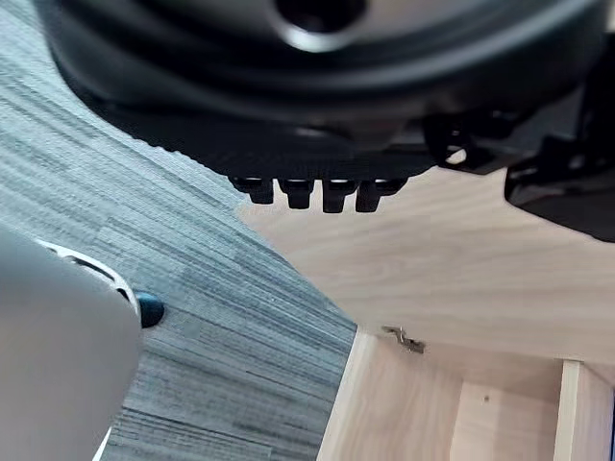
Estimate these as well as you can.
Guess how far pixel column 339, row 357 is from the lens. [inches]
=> 27.8
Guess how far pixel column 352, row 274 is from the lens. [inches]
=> 19.3
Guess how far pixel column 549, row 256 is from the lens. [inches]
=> 9.7
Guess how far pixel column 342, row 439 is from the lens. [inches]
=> 24.6
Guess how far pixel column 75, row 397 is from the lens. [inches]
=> 4.9
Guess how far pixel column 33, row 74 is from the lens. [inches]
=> 19.2
